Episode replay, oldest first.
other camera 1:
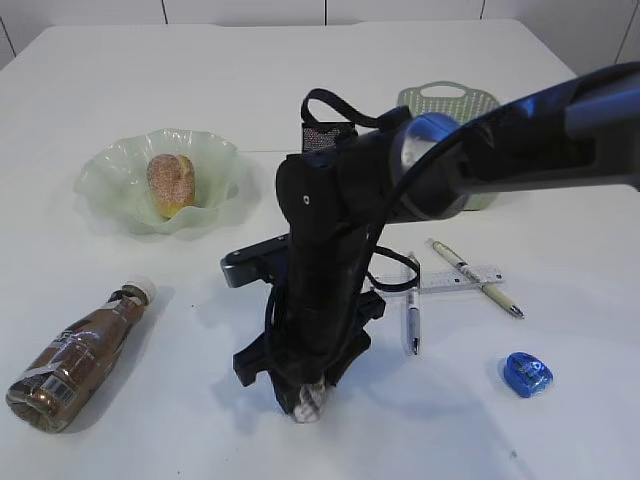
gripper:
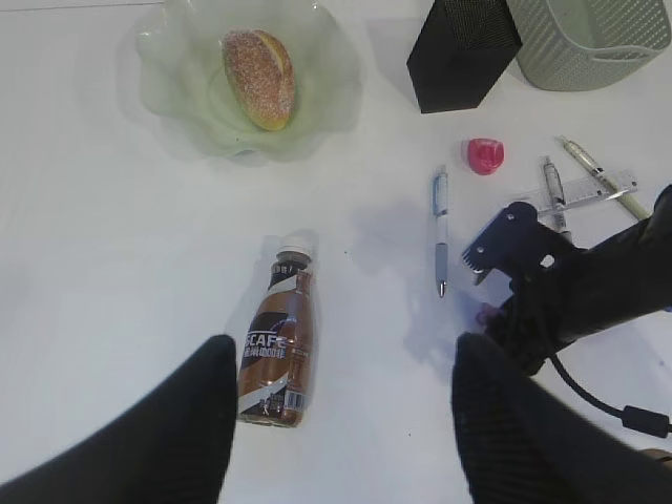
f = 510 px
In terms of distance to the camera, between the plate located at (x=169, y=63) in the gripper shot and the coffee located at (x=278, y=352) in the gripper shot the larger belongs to the plate.
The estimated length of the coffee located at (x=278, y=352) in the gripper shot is 17 cm.
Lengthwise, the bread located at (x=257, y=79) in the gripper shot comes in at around 10 cm.
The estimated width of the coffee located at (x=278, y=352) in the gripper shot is 6 cm.
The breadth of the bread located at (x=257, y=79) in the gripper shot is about 6 cm.
